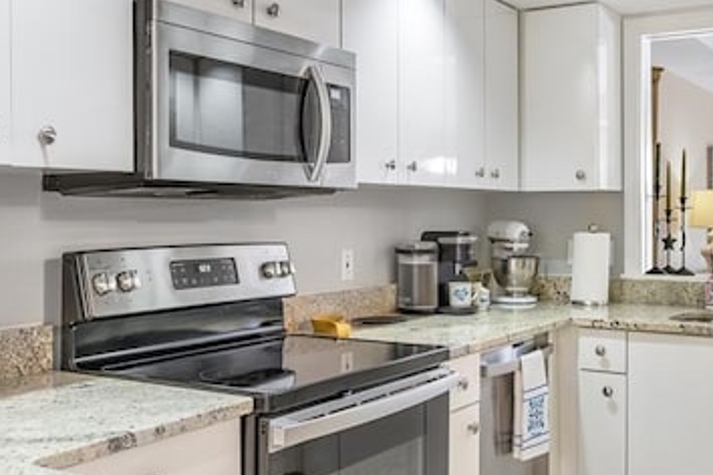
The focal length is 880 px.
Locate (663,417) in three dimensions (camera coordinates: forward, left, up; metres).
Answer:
(2.91, -1.03, -0.60)

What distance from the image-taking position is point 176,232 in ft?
8.04

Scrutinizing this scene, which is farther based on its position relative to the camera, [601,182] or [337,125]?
[601,182]

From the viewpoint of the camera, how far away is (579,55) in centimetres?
337

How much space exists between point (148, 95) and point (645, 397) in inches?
76.4

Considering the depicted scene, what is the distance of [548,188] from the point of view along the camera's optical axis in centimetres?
348

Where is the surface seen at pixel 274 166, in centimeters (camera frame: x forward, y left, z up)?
(223, 20, 18)

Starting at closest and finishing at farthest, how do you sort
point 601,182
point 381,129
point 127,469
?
1. point 127,469
2. point 381,129
3. point 601,182

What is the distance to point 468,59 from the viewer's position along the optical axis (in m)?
3.18

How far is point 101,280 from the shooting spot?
7.09 ft

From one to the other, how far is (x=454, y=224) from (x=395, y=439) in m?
1.55

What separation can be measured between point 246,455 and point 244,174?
68cm

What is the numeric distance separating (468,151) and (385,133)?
526 millimetres

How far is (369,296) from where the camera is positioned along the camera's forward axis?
10.2ft

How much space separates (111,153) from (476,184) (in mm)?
1628

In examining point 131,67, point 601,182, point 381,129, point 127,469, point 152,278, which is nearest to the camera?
point 127,469

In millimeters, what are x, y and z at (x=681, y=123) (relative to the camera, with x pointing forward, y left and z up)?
(6120, -2333, 814)

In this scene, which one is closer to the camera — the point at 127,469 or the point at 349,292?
the point at 127,469

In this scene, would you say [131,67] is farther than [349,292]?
No

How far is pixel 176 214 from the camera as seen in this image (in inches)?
96.7

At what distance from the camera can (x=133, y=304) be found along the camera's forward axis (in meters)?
2.23

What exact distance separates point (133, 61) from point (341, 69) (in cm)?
68

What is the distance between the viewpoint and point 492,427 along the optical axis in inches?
107
